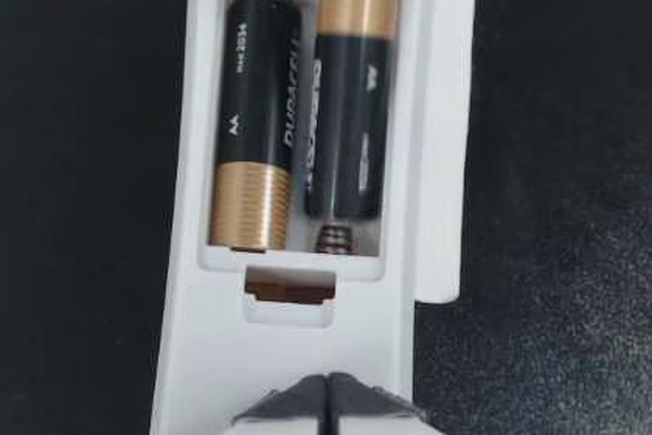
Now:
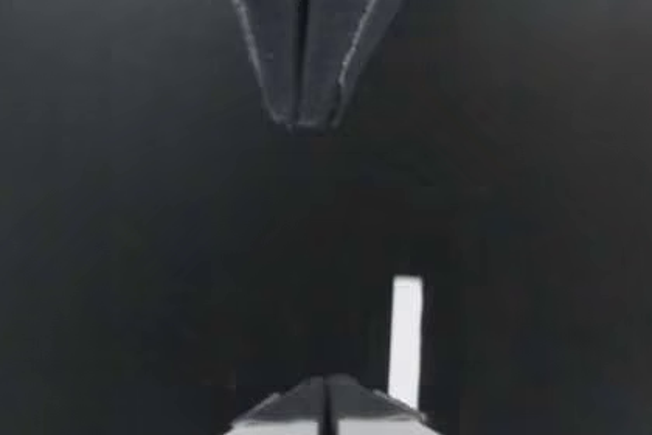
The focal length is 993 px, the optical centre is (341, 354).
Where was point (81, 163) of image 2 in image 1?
out of view
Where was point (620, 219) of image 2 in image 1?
out of view
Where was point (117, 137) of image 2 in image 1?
out of view
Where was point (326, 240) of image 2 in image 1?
out of view
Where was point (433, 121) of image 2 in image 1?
out of view
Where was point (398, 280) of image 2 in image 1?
out of view
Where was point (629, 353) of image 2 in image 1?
out of view
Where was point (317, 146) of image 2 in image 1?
out of view
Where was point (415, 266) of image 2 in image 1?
out of view
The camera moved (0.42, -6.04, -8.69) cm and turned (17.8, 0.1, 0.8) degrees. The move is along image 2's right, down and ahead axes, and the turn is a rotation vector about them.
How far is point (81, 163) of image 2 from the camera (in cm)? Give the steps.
Match in image 1: out of view, so can't triangulate
Depth by eye ≈ 34.9 cm
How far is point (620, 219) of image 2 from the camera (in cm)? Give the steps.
Match in image 1: out of view, so can't triangulate
Depth by eye ≈ 34.3 cm
